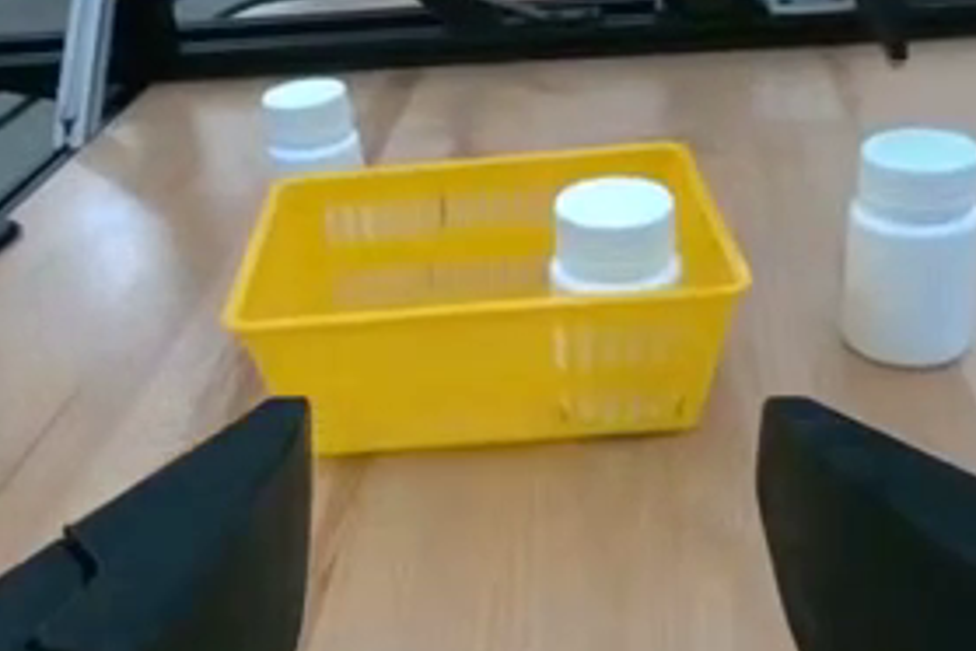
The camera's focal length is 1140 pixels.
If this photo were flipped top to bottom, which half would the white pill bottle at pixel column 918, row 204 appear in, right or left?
Right

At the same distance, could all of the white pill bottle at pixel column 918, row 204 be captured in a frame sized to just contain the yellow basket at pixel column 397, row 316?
Yes

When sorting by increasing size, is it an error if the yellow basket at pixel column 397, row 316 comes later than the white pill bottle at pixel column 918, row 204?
No

